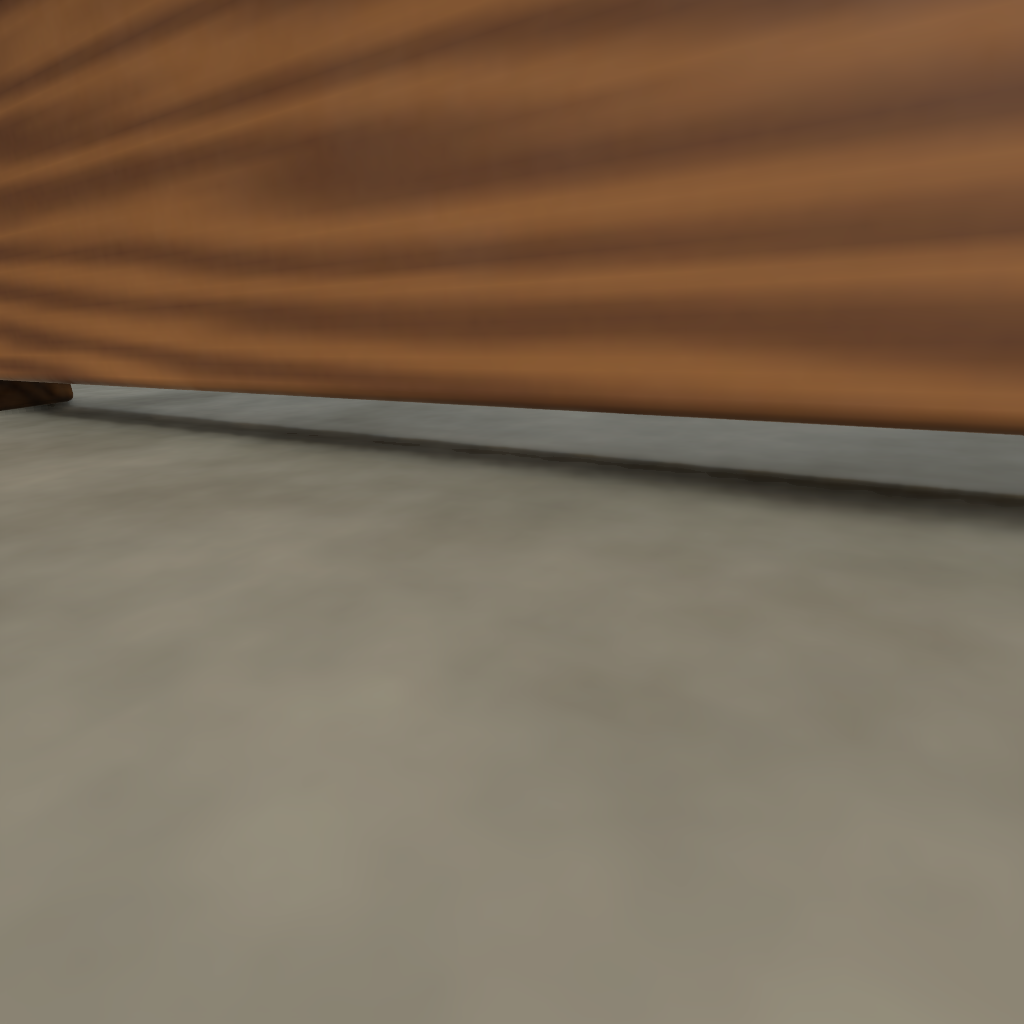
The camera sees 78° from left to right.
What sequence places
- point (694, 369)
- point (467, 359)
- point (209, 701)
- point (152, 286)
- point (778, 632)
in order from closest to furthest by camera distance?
point (209, 701) < point (778, 632) < point (694, 369) < point (467, 359) < point (152, 286)

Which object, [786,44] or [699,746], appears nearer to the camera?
[699,746]

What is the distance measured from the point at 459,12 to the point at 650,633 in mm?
269

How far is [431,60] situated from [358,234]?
88mm

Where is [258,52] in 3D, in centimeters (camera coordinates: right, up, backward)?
(-13.4, 24.3, -33.6)

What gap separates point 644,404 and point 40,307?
1.809 ft

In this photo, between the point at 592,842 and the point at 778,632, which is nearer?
the point at 592,842

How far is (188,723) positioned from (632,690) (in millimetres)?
119

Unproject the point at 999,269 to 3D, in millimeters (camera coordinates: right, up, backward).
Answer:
(154, 76, -200)

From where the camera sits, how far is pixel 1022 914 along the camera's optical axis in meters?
0.11

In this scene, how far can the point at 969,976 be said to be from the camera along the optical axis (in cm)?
9.8

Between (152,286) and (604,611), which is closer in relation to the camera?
(604,611)

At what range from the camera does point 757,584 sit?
0.758 feet

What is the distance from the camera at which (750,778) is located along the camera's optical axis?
140 mm

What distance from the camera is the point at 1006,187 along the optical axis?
194 millimetres

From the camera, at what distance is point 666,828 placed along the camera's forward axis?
128mm

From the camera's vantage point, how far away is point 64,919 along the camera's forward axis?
0.377 ft

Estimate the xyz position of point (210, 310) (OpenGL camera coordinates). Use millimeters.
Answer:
(-200, 134, -421)

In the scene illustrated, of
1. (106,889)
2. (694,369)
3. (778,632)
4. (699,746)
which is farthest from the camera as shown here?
(694,369)

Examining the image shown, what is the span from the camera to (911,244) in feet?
0.69

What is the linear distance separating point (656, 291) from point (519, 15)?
12.4 centimetres

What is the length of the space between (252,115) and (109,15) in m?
0.14

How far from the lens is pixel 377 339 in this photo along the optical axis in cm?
34.9
